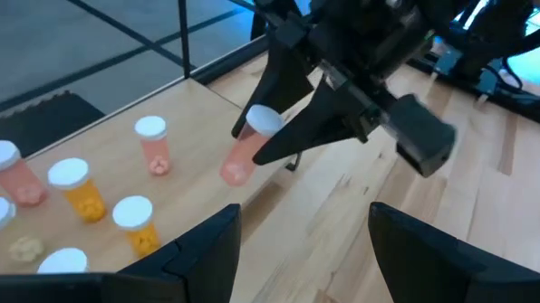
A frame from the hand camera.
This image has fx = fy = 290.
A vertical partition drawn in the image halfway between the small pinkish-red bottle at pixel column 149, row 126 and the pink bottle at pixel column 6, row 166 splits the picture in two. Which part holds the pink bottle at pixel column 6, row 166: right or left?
left
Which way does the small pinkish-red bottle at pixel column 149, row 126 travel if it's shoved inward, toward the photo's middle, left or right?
right
